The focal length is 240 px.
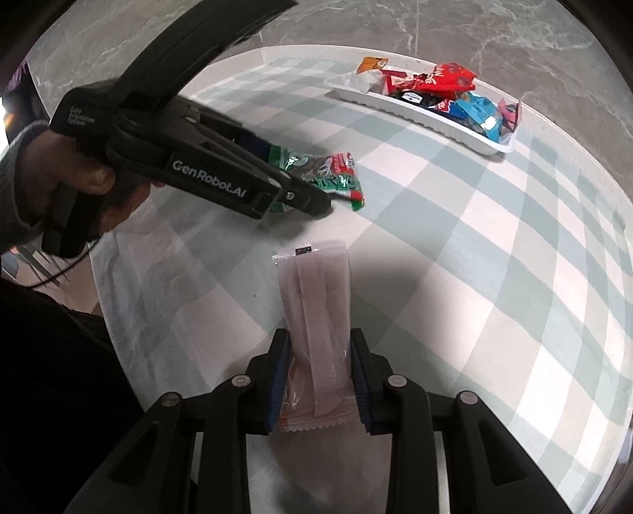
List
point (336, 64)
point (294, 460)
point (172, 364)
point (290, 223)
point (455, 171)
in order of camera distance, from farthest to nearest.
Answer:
point (336, 64), point (455, 171), point (290, 223), point (172, 364), point (294, 460)

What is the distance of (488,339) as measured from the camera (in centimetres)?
12.0

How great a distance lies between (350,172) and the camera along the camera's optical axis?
0.18 m

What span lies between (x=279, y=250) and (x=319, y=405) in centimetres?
10.4

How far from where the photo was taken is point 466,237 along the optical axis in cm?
15.8

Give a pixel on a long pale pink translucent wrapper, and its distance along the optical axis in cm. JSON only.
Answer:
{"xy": [317, 320], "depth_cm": 10.9}

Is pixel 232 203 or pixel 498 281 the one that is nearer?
pixel 232 203

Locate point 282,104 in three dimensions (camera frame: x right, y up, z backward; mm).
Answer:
(-51, 248, -298)

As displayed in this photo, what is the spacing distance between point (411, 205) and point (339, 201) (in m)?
0.06

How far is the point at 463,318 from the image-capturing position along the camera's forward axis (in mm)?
129

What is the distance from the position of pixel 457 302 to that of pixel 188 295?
0.18 metres

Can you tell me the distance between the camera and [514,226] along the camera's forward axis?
0.16m

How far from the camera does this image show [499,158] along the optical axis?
0.687 ft

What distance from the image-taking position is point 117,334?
14.1 centimetres

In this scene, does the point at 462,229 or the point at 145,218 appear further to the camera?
the point at 145,218

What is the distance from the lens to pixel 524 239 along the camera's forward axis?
153 millimetres

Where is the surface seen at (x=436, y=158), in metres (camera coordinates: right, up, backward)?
(0.122, 0.114, -0.207)

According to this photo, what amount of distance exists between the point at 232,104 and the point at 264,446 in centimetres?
45.6
